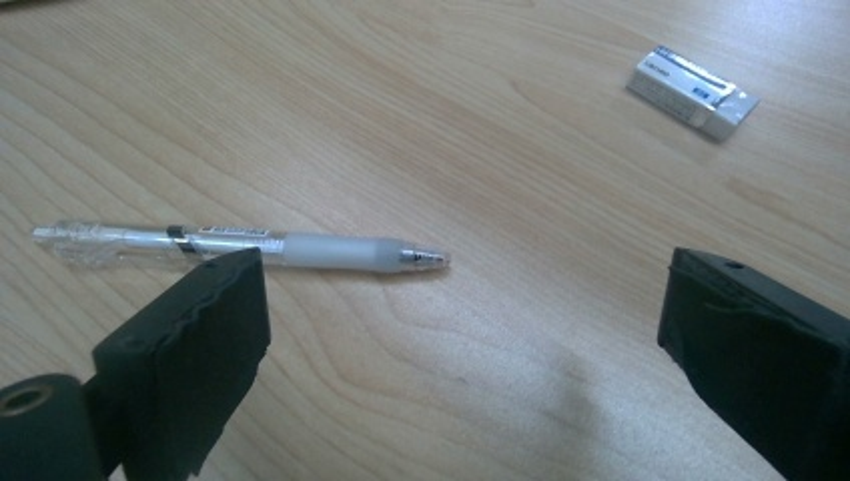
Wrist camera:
<question>Give me the longest visible dimension of the small eraser @ (676,85).</question>
<answer>about 4.3 centimeters</answer>
<question>Estimate the camera's range to the small eraser @ (676,85).</question>
<answer>about 16.5 centimeters</answer>
<question>Can you measure the pen @ (93,245) to the small eraser @ (676,85)?</question>
<answer>about 22.1 centimeters</answer>
<question>How wide is the small eraser @ (676,85), for grasping purposes?</question>
<answer>about 2.0 centimeters</answer>
